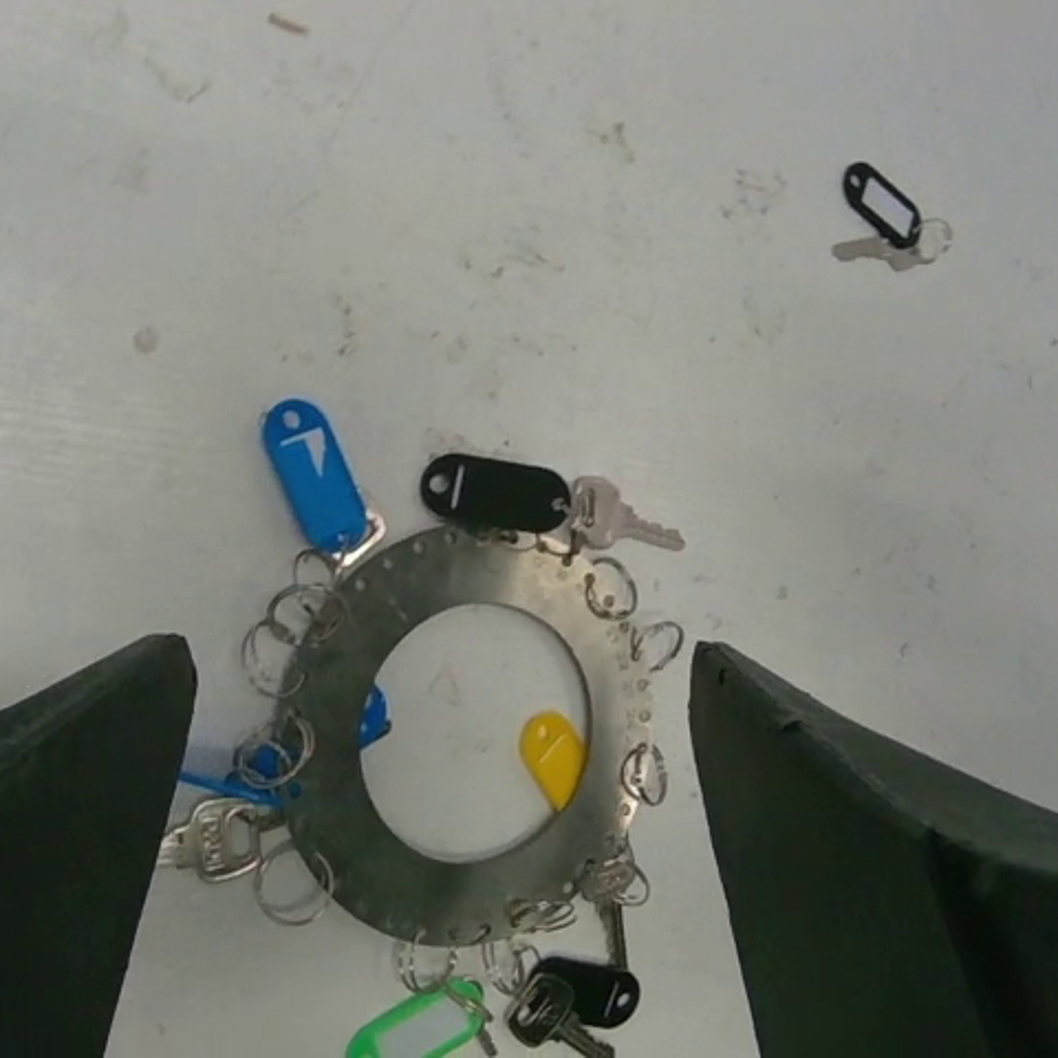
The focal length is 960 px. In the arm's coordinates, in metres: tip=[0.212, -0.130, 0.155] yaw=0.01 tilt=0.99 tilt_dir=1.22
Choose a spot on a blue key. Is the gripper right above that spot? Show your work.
Blue key: at (296, 430)
Where the gripper would land: (210, 603)
Offset right in the image ≈ 0.025 m
Offset up in the image ≈ 0.052 m
Image right, in the arm's axes = (cos(yaw), sin(yaw)) = (cos(0.01), sin(0.01)) = (1.000, 0.010)
Image up, in the arm's axes = (-sin(yaw), cos(yaw)) = (-0.010, 1.000)
Move = offset right · image right + offset up · image up = 0.025 · (1.000, 0.010) + 0.052 · (-0.010, 1.000) = (0.024, 0.052) m
Target = tip + move = (0.212, -0.130) + (0.024, 0.052) = (0.236, -0.078) m
Distance to move = √(0.024² + 0.052²) = 0.057 m
Lined up (within 0.02 m)? 0.057 ≥ 0.02, so no
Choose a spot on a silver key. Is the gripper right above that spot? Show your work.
Silver key: at (607, 523)
Where the gripper would land: (210, 603)
Offset right in the image ≈ 0.141 m
Offset up in the image ≈ 0.027 m
Image right, in the arm's axes = (cos(yaw), sin(yaw)) = (cos(0.01), sin(0.01)) = (1.000, 0.010)
Image up, in the arm's axes = (-sin(yaw), cos(yaw)) = (-0.010, 1.000)
Move = offset right · image right + offset up · image up = 0.141 · (1.000, 0.010) + 0.027 · (-0.010, 1.000) = (0.141, 0.028) m
Target = tip + move = (0.212, -0.130) + (0.141, 0.028) = (0.353, -0.102) m
Distance to move = √(0.141² + 0.028²) = 0.144 m
Lined up (within 0.02 m)? 0.144 ≥ 0.02, so no
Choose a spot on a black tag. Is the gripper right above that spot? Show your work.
Black tag: at (490, 494)
Where the gripper would land: (210, 603)
Offset right in the image ≈ 0.086 m
Offset up in the image ≈ 0.034 m
Image right, in the arm's axes = (cos(yaw), sin(yaw)) = (cos(0.01), sin(0.01)) = (1.000, 0.010)
Image up, in the arm's axes = (-sin(yaw), cos(yaw)) = (-0.010, 1.000)
Move = offset right · image right + offset up · image up = 0.086 · (1.000, 0.010) + 0.034 · (-0.010, 1.000) = (0.086, 0.035) m
Target = tip + move = (0.212, -0.130) + (0.086, 0.035) = (0.298, -0.095) m
Distance to move = √(0.086² + 0.035²) = 0.093 m
Lined up (within 0.02 m)? 0.093 ≥ 0.02, so no
